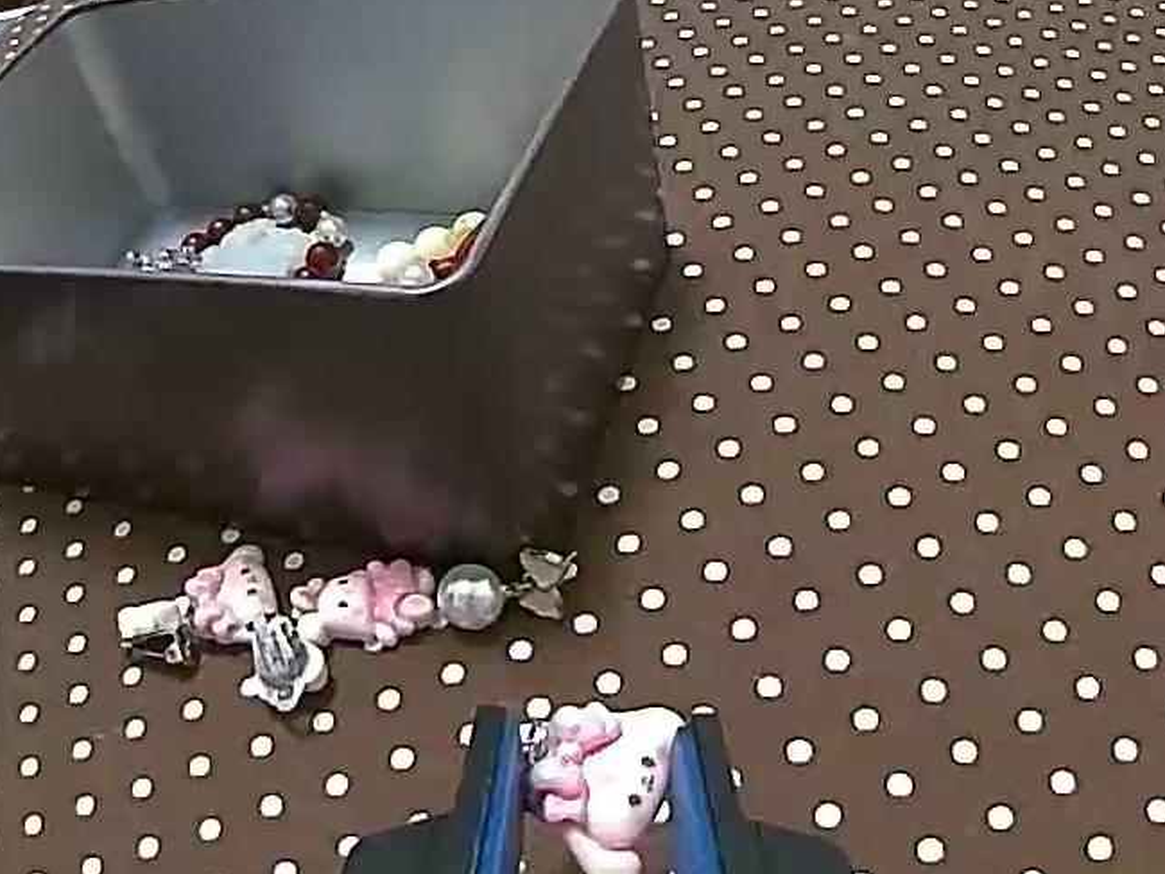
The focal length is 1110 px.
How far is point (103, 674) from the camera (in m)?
0.198
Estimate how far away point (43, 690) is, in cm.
19.7
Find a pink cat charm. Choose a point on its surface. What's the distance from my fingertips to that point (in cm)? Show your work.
Where the fingertips would meet: at (601, 777), depth ≈ 12.9 cm
Pink cat charm: at (377, 608), depth ≈ 19.1 cm
Forward = object depth − fingertip depth = 19.1 − 12.9 = 6.2 cm
Right of the fingertips ≈ -3.9 cm
Down from the fingertips ≈ -1.3 cm
Total distance = √(forward² + right² + down²) = √(6.2² + (-3.9)² + (-1.3)²) = 7.4 cm
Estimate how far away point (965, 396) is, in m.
0.209
